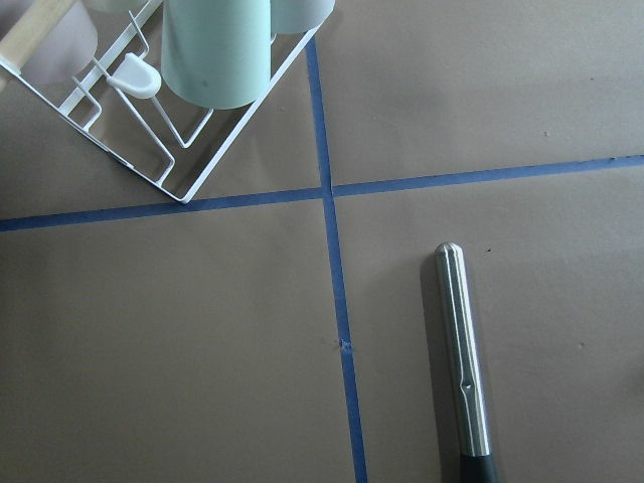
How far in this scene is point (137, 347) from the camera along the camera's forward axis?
1.274 ft

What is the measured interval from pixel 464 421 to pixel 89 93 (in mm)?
420

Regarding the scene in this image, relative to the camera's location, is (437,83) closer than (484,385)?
No

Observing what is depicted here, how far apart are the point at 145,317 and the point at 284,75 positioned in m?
0.243

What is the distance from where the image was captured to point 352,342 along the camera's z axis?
399 millimetres

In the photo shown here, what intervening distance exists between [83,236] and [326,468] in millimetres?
281

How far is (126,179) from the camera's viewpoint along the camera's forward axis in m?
0.402

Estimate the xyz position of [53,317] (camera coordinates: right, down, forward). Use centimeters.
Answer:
(-22.3, 6.1, 38.7)

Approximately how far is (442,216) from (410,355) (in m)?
0.124

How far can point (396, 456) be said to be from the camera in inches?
15.39

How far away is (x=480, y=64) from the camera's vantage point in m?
0.432

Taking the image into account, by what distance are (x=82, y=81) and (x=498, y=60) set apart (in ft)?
1.214

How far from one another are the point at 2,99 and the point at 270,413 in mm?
354

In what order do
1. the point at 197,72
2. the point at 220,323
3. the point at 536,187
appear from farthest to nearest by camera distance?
the point at 536,187 → the point at 220,323 → the point at 197,72

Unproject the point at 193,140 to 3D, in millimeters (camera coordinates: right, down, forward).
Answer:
(-111, -89, 403)

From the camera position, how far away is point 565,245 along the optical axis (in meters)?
0.418

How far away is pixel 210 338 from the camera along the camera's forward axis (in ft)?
1.288

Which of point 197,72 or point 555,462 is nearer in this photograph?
point 197,72

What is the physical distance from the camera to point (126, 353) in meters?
0.387

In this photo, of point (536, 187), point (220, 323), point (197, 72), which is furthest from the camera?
point (536, 187)

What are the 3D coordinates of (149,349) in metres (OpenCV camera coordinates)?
(-0.144, 0.088, 0.389)

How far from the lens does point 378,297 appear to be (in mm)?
404

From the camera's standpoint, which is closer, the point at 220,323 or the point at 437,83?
the point at 220,323
